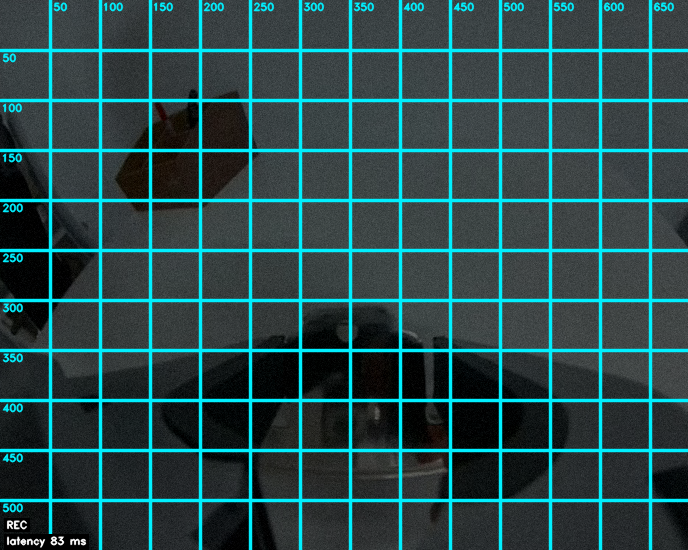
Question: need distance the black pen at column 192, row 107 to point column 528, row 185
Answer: ~44.2 cm

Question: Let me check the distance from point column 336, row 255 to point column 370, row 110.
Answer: That's roughly 22.8 cm.

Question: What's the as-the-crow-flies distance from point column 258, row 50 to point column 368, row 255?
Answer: Approximately 33.2 cm.

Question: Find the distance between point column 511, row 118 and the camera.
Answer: Somewhere near 21.9 cm.

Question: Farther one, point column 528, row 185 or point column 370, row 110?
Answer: Point column 370, row 110, I'd say.

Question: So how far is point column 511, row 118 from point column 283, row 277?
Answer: It's about 37.2 cm.

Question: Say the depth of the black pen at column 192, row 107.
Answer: Somewhere near 20.1 cm.

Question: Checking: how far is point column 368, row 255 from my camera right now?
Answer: That's 20.4 cm.

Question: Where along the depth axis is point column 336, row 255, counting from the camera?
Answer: I'd estimate 20.9 cm.

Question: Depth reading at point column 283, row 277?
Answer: I'd say 20.5 cm.

